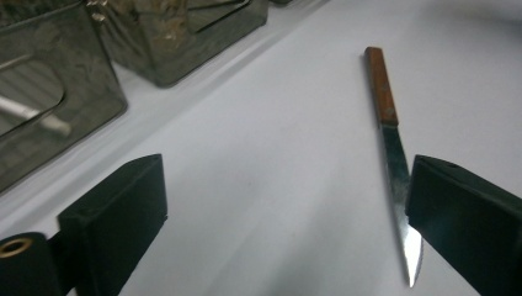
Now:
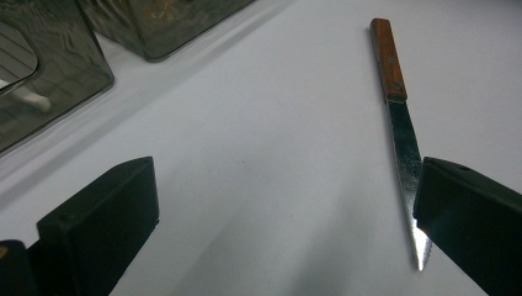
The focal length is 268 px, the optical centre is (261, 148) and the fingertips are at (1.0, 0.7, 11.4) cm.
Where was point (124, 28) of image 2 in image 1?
[137, 56]
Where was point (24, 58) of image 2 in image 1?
[52, 91]
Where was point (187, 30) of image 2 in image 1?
[195, 57]
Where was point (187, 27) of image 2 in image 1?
[195, 54]
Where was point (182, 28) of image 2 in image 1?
[191, 55]
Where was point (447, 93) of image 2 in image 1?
[435, 117]
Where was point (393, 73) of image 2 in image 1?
[385, 100]
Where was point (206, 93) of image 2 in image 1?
[213, 118]
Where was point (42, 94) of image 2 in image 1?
[64, 120]
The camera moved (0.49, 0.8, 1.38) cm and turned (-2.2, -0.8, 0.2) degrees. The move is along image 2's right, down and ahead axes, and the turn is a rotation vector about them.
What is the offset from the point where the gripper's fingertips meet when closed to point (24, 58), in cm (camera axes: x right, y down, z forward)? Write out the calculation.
Same point in image 1: (52, 91)
Lens distortion: small
With the camera's turn undone = (52, 91) rotated by (2.2, 0.8, -0.2) degrees = (56, 82)
Shift in x = 56 − 24 = 32 px
Pixels from centre = 56 − 261 = -205 px
Depth = (focal length × move right − pixels from centre × move ahead) ÷ shift = (268 × 0.49 − (-205) × 1.38) ÷ 32 = (131.32 − (-282.9)) ÷ 32 = 414.22 ÷ 32 = 12.9 cm
Right of the camera = (x − centre x) × depth ÷ focal length = (24 − 261) × 12.9 ÷ 268 = -11.4 cm
Down from the camera = (y − centre y) × depth ÷ focal length = (58 − 148) × 12.9 ÷ 268 = -4.3 cm
Offset = (right, down, depth) − fingertips = (-11.4, -4.3, 12.9) − (1.0, 0.7, 11.4) = (-12.4, -5.0, 1.5) cm
Is that point where the fingertips would close? no
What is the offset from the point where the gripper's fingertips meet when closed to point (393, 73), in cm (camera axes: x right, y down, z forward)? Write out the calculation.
Same point in image 1: (385, 100)
Lens distortion: small
With the camera's turn undone = (385, 100) rotated by (2.2, 0.8, -0.2) degrees = (390, 88)
Shift in y = 88 − 73 = 15 px
Pixels from centre = 88 − 148 = -60 px
Depth = (focal length × move down − pixels from centre × move ahead) ÷ shift = (268 × 0.8 − (-60) × 1.38) ÷ 15 = (214.4 − (-82.8)) ÷ 15 = 297.2 ÷ 15 = 19.8 cm
Right of the camera ≈ 9.9 cm
Down from the camera ≈ -5.6 cm
Offset = (right, down, depth) − fingertips = (9.9, -5.6, 19.8) − (1.0, 0.7, 11.4) = (8.9, -6.3, 8.4) cm
Is that point where the fingertips would close? no
